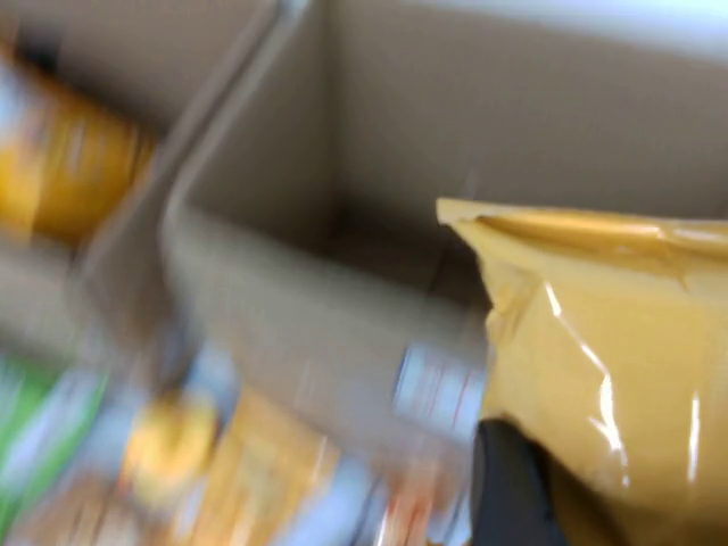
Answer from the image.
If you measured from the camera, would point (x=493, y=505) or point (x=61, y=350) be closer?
point (x=493, y=505)

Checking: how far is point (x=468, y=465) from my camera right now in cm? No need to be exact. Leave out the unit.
32

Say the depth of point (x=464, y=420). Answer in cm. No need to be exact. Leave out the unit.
28

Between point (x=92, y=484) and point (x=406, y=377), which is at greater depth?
point (x=92, y=484)

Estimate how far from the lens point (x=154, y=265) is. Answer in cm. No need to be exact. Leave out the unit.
35

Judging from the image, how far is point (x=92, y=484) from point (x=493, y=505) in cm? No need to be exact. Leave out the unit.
37

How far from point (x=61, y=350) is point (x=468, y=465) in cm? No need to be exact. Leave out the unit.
22

